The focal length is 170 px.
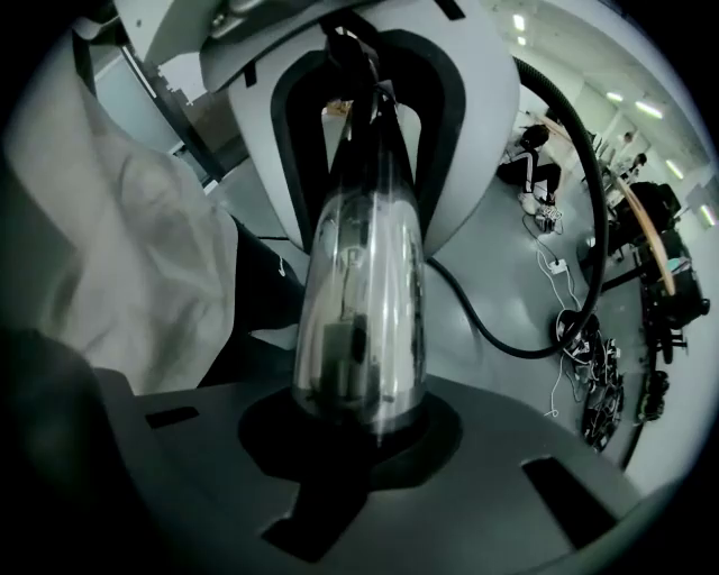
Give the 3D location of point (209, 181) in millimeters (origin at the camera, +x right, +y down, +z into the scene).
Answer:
(-1757, -1216, 1509)

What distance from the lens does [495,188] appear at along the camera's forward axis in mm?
1150

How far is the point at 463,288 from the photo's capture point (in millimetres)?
904

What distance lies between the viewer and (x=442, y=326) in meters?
0.852

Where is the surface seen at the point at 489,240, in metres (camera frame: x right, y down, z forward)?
(0.943, -0.282, 0.986)

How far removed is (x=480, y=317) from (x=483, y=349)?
186mm

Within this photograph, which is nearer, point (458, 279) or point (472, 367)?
point (472, 367)

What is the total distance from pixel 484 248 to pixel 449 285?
0.405 m

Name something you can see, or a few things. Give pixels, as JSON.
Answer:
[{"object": "wand", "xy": [364, 292]}, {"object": "hose", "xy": [600, 213]}]

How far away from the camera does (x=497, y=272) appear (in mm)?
908

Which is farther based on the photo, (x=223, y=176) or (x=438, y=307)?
(x=223, y=176)

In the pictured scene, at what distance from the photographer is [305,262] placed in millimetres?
1081

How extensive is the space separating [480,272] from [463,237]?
261 millimetres

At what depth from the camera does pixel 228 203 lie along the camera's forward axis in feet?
4.651

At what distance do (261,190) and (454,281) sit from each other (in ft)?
5.910

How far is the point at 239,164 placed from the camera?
168.7cm

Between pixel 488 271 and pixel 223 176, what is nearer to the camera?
pixel 488 271

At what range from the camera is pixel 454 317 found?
2.816 feet
